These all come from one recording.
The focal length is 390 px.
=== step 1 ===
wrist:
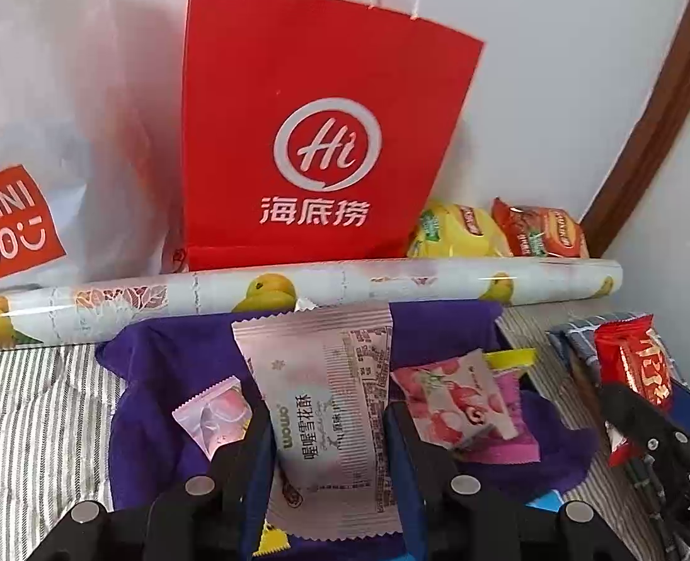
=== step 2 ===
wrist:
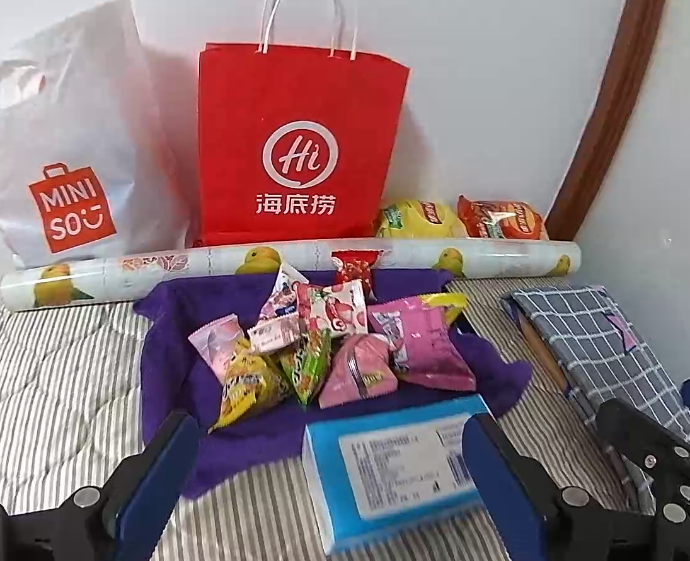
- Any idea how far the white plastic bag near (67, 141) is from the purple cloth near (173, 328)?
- Roughly 221 mm.
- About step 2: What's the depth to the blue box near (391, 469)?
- Roughly 247 mm.
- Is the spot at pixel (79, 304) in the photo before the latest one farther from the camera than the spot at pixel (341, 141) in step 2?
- Nope.
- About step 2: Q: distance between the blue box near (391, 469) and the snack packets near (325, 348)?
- Roughly 122 mm.
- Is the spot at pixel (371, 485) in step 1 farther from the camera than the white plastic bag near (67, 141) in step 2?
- Nope.
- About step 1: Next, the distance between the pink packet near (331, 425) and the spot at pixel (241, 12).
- Roughly 243 mm.
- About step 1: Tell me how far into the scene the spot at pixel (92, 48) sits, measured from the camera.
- Roughly 182 mm.
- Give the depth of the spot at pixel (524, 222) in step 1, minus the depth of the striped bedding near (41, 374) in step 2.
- 213 mm.
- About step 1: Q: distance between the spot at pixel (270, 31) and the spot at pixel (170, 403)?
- Roughly 267 mm.
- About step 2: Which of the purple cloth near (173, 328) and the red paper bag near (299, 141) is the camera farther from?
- The red paper bag.
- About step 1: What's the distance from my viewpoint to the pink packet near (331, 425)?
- Roughly 108 mm.
